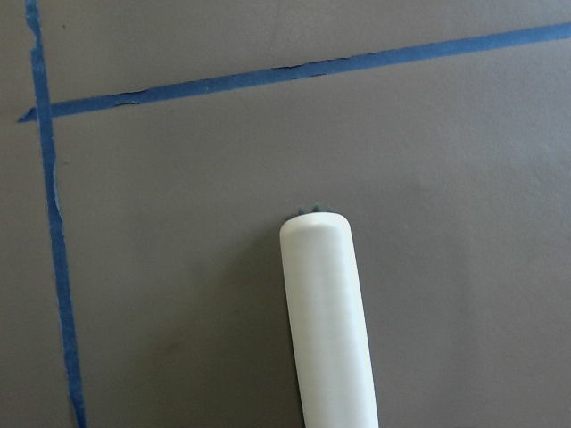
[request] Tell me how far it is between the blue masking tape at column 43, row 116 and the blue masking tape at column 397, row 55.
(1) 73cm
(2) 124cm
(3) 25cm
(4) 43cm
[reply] (3)
